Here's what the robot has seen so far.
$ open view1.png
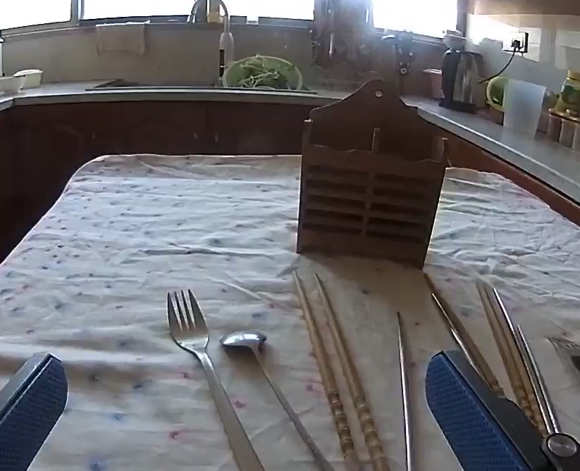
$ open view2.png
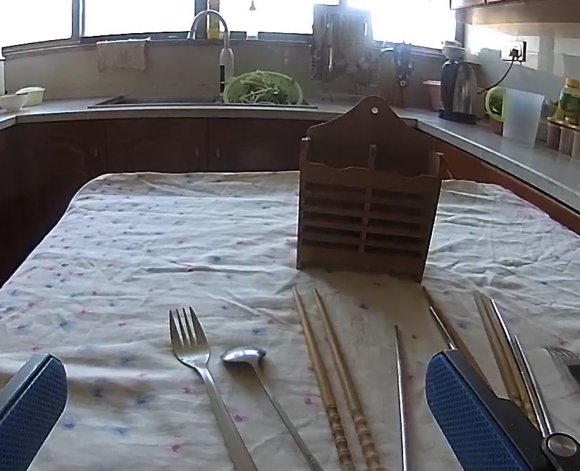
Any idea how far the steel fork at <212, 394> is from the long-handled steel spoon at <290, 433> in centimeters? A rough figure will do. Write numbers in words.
Six centimetres
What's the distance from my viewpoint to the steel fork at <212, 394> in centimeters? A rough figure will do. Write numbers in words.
Twenty-seven centimetres
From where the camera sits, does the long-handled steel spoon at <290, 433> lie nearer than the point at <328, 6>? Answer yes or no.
Yes
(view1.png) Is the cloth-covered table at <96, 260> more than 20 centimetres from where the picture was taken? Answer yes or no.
Yes
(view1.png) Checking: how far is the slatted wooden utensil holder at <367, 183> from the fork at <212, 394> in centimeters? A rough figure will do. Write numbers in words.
Twenty-five centimetres
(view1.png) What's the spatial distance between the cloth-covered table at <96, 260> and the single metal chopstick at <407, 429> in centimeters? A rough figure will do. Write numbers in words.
Thirty-two centimetres
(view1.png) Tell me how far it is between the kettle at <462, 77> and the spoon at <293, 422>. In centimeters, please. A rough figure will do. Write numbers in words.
One hundred fifty centimetres
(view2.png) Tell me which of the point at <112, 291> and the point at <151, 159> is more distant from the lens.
The point at <151, 159>
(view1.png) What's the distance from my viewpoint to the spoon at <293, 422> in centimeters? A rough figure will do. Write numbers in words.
Twenty-five centimetres
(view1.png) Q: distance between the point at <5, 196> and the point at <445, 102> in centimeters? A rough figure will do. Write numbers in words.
One hundred sixty centimetres
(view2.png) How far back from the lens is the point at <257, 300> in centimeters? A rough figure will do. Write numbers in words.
Forty centimetres
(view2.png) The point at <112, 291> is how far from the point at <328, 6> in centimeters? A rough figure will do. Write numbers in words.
One hundred sixty-five centimetres
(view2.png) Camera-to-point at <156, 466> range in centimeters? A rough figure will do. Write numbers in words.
Twenty-two centimetres
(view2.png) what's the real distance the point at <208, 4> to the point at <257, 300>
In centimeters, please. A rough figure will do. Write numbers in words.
One hundred seventy-one centimetres
